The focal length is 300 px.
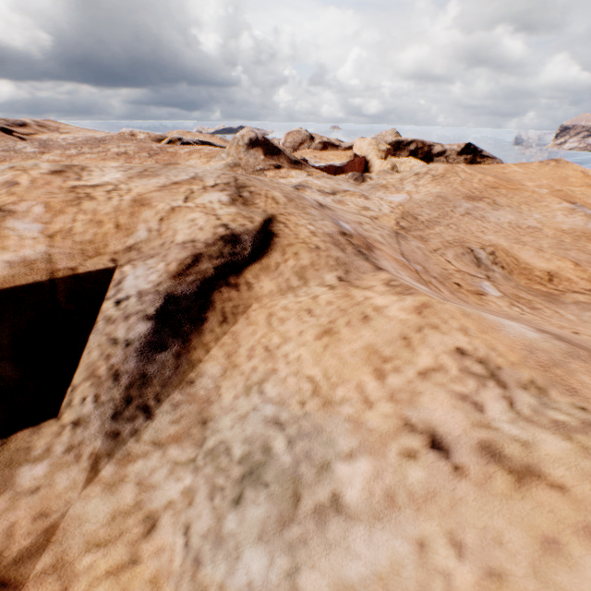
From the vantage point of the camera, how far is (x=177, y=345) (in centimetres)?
379

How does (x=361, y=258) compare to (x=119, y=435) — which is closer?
(x=119, y=435)

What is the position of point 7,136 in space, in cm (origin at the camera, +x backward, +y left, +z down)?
(-3153, 3069, -1700)

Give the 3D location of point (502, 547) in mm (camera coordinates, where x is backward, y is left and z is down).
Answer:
(-1771, -1243, 1509)

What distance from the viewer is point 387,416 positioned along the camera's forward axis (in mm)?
2645

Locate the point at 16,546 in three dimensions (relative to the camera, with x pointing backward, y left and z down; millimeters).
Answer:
(-2570, 2430, 2181)

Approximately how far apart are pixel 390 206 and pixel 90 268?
885 cm

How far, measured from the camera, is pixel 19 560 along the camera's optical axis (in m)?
2.53

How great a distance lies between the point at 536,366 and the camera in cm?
269

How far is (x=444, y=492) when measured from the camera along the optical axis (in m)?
2.13

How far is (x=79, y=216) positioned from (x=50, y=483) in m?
3.97

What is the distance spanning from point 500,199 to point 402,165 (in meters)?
37.0

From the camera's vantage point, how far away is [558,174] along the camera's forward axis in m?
12.7

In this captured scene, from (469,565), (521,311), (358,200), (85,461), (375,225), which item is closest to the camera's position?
(469,565)

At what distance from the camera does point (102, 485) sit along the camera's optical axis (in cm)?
301

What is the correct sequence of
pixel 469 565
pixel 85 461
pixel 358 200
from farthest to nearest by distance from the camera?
pixel 358 200
pixel 85 461
pixel 469 565

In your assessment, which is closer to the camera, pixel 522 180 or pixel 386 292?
pixel 386 292

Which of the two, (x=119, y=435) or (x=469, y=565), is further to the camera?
(x=119, y=435)

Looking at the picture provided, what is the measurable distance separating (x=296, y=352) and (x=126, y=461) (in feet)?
7.02

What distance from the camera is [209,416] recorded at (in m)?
3.44

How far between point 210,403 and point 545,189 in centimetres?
1418

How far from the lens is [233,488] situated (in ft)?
9.20

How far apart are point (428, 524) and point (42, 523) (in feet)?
11.0
